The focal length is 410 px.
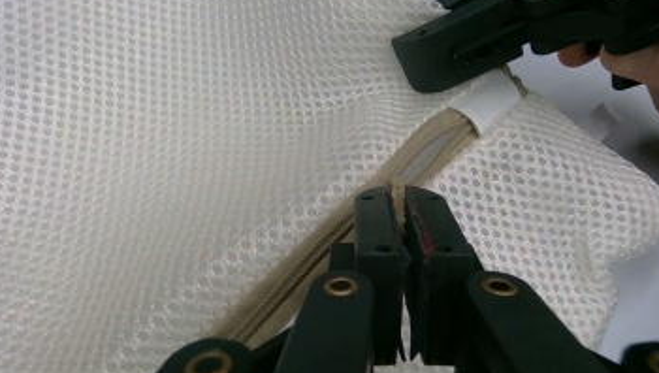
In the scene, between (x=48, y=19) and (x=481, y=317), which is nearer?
(x=481, y=317)

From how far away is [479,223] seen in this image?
0.12m

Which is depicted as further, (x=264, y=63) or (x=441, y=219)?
(x=264, y=63)

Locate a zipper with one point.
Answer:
[428,157]

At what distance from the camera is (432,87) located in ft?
0.54

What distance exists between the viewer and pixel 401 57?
16.1 cm

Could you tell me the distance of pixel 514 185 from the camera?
5.07 inches

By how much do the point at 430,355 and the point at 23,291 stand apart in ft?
0.40

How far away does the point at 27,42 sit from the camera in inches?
6.60

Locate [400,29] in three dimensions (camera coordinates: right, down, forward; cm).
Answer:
(3.0, -6.5, 17.0)

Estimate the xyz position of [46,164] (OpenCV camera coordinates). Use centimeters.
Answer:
(-10.5, -0.8, 15.9)

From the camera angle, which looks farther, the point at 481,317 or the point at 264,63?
the point at 264,63

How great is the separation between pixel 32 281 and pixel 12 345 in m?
0.02

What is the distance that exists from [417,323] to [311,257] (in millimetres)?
38

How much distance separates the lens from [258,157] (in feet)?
0.55

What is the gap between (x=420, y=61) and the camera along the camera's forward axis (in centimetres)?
15.7

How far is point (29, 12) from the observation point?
17.0 cm

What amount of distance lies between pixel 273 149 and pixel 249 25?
5.6 centimetres
